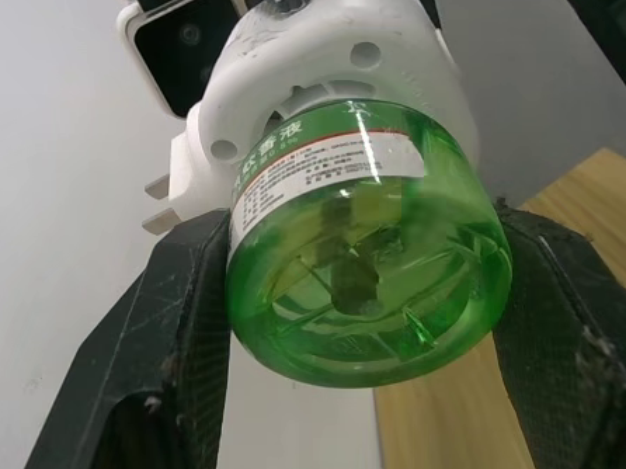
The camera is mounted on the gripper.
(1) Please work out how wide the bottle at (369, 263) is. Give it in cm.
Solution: 3.8cm
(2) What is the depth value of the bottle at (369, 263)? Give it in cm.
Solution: 7.8cm
